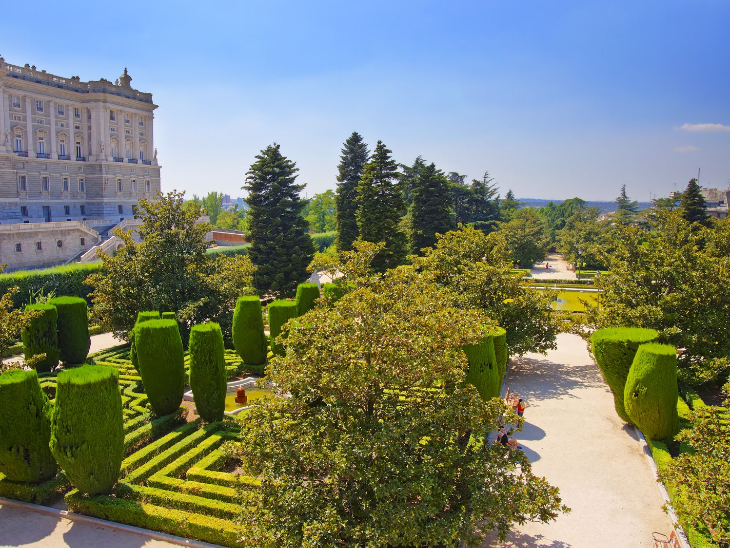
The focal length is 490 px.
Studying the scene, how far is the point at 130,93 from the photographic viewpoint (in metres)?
62.2

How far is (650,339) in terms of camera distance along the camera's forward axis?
47.7ft

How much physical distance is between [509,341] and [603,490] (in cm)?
793

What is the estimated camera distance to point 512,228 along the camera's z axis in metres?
52.5

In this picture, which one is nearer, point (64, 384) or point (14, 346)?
point (64, 384)

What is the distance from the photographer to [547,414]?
52.9 ft

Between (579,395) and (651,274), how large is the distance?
4927 mm

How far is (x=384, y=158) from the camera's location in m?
35.5

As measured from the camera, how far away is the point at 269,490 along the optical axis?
26.2ft

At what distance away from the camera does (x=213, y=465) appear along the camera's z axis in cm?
1175

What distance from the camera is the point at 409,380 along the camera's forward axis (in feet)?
28.4

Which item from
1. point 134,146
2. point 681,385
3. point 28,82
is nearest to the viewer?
point 681,385

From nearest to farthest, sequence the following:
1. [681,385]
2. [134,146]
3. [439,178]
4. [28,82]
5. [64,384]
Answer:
[64,384], [681,385], [439,178], [28,82], [134,146]

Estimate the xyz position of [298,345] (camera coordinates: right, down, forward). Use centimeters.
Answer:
(-123, 131, 905)

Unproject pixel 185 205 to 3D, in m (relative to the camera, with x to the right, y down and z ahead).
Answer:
(-8.50, -3.25, 23.03)

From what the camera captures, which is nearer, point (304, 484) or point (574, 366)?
point (304, 484)

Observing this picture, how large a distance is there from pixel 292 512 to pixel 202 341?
24.3 feet

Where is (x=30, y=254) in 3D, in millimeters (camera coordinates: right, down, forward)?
(-26831, -1523, 38618)

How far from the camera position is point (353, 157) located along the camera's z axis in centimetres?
4411

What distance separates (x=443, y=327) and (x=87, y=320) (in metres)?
16.8

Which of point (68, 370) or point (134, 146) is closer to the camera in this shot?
point (68, 370)

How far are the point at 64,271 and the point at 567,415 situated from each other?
28.7m

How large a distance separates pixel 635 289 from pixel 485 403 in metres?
11.6
